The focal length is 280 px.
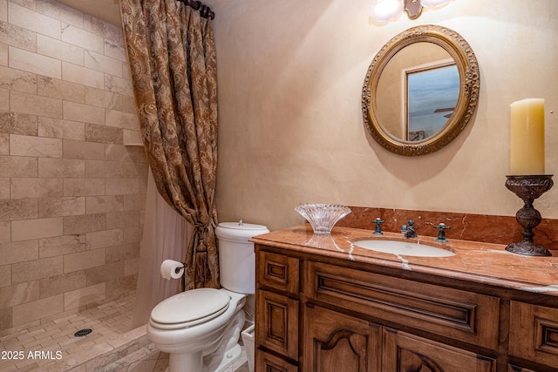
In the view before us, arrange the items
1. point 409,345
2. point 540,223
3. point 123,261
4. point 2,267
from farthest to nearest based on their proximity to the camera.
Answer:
point 123,261 > point 2,267 > point 540,223 > point 409,345

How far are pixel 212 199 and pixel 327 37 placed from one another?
4.46 ft

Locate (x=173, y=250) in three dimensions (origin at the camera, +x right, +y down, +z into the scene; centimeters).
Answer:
(-81, 49, 210)

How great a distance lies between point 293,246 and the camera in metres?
1.15

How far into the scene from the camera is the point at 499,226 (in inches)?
46.8

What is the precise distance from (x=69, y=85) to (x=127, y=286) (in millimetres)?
1923

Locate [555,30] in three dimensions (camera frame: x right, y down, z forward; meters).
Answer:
(1.09, -0.61, 1.08)

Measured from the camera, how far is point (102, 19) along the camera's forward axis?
2.55 meters

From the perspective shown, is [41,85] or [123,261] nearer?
[41,85]

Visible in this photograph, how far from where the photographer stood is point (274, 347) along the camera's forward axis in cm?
123

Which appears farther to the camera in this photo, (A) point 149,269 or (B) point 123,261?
(B) point 123,261

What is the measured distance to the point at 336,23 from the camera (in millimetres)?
1608

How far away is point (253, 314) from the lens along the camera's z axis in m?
2.04

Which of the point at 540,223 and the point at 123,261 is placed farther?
the point at 123,261

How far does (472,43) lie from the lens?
1.25 m

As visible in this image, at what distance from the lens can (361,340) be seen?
1009 mm

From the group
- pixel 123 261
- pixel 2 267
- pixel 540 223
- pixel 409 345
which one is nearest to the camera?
pixel 409 345

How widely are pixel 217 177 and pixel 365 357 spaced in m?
1.62

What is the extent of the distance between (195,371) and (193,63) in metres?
1.99

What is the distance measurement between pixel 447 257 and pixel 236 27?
80.2 inches

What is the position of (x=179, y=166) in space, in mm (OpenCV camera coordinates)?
(-691, -133, 1913)

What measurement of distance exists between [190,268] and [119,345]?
24.7 inches

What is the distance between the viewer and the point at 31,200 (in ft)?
7.18
